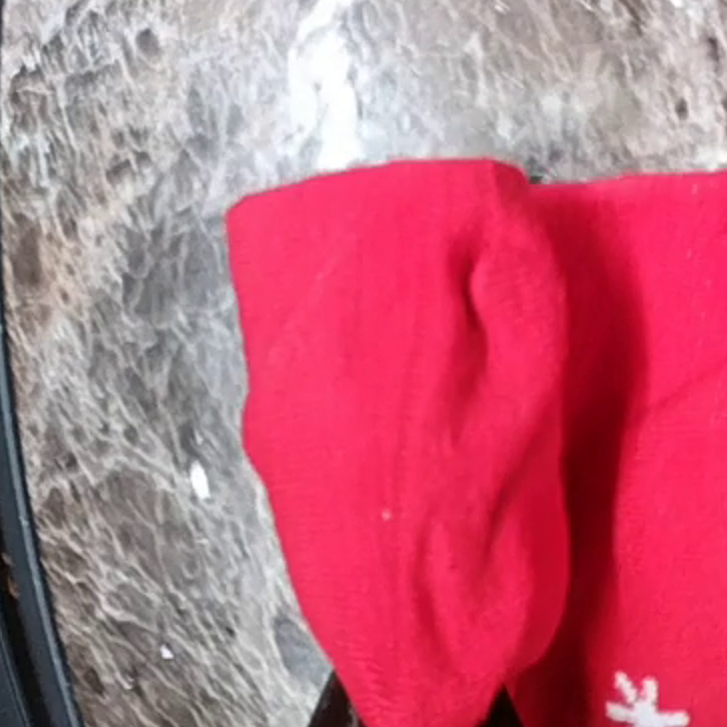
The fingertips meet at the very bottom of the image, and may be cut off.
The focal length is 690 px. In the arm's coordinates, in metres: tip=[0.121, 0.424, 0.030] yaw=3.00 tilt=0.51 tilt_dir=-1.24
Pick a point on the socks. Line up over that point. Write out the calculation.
Socks: at (627, 477)
Spot straight below the gripper: (415, 702)
Gap right in the image ≈ 0.023 m
Gap up in the image ≈ 0.029 m
Image right, in the arm's axes = (cos(yaw), sin(yaw)) = (cos(3.00), sin(3.00)) = (-0.990, 0.141)
Image up, in the arm's axes = (-sin(yaw), cos(yaw)) = (-0.141, -0.990)
Move = gap right × image right + gap up × image up = 0.023 × (-0.990, 0.141) + 0.029 × (-0.141, -0.990) = (-0.027, -0.025) m
Goal = tip + move = (0.121, 0.424) + (-0.027, -0.025) = (0.094, 0.399) m
Length of the move = √((-0.027)² + (-0.025)²) = 0.037 m
Lined up already (within 0.02 m)? 0.037 ≥ 0.02, so no
